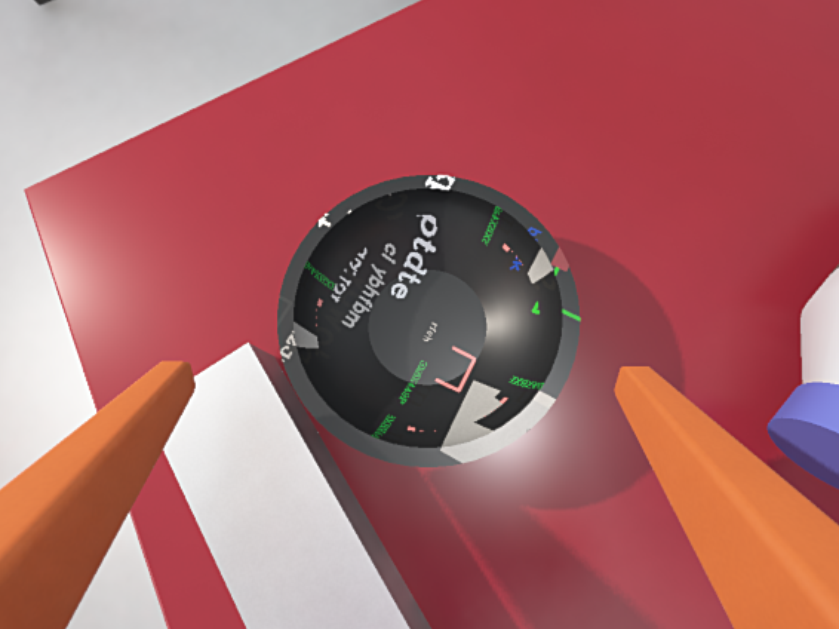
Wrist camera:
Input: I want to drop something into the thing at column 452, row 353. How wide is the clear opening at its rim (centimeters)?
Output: ~8 centimeters
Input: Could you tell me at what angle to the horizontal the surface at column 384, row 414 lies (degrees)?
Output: ~47°
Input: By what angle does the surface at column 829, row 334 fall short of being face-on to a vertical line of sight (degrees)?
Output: ~84°
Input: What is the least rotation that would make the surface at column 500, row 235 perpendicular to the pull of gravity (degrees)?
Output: ~54°
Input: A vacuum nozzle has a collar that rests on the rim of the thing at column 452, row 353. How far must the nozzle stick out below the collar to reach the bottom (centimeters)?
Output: ~2 centimeters
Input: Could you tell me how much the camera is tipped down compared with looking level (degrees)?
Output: ~75°
